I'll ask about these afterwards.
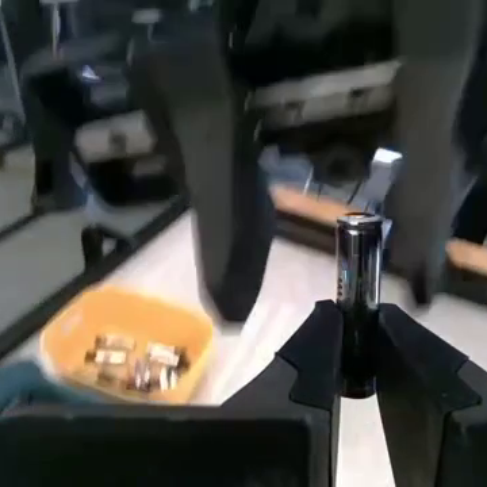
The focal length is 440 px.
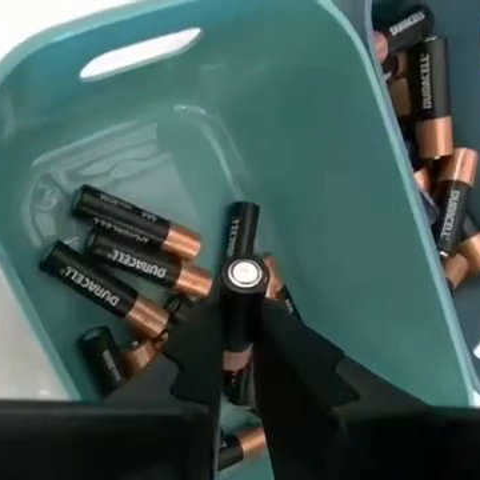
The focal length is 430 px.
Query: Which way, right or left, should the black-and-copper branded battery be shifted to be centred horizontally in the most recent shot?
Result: right
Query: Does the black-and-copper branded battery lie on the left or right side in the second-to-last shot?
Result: right
